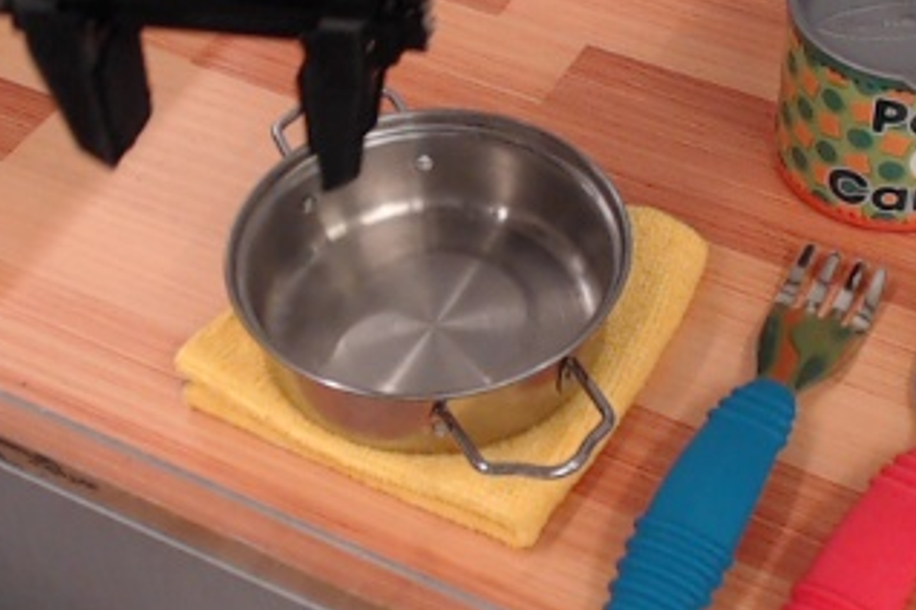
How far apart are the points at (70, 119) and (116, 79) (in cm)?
1.5
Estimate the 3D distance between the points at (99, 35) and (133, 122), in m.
0.033
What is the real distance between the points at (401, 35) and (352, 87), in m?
0.016
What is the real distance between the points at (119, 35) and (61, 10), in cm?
2.9
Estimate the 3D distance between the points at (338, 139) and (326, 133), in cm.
0.3
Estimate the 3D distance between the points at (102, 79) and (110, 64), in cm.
0.6
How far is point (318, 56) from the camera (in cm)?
38.3
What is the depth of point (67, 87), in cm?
40.2
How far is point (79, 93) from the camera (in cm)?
40.3
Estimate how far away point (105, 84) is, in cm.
40.9
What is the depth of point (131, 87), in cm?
42.5
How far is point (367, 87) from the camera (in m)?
0.389
